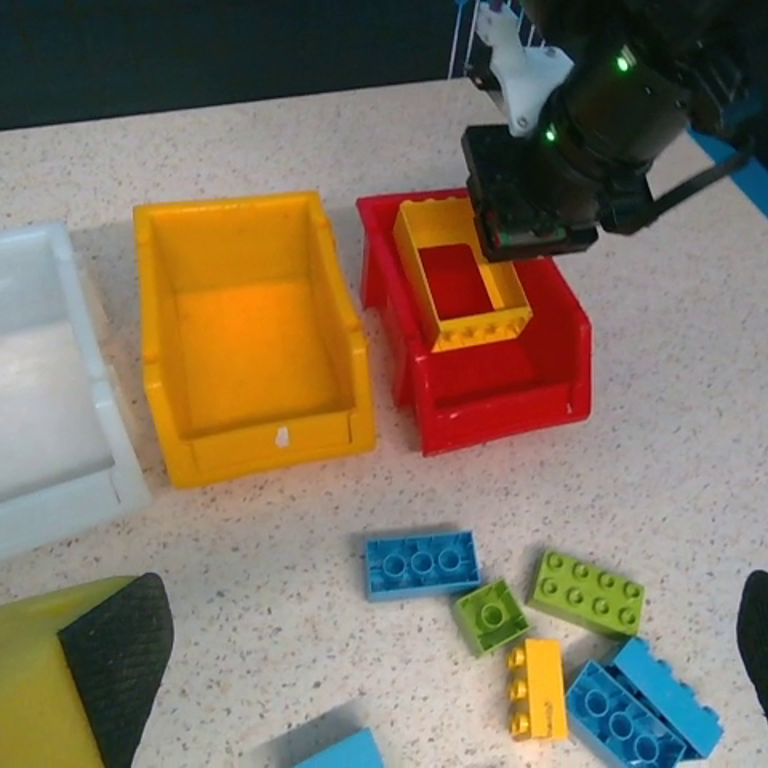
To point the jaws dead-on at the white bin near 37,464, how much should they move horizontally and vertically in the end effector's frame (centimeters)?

left by 25.3, down by 14.0

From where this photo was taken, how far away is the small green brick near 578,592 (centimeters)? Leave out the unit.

36.1

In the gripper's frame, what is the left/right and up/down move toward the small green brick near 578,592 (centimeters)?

right by 7.1, down by 19.9

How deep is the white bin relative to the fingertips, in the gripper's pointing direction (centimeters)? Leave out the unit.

23.7

